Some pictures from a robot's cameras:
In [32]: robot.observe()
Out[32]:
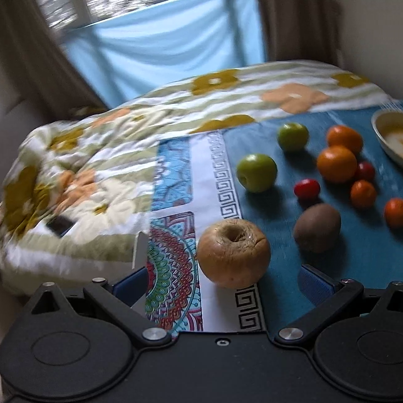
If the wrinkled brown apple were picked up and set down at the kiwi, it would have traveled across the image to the right.
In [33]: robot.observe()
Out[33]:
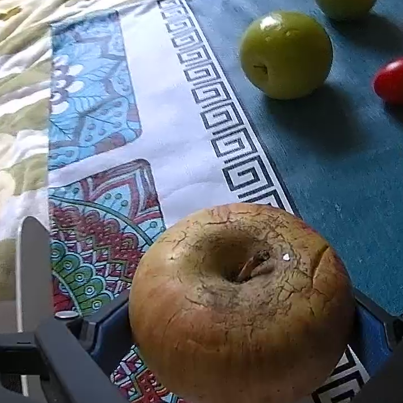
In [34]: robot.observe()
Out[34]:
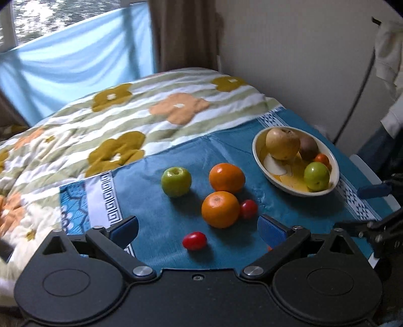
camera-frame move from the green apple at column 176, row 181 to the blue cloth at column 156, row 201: 3.8 cm left, 3.6 cm down and 2.4 cm forward
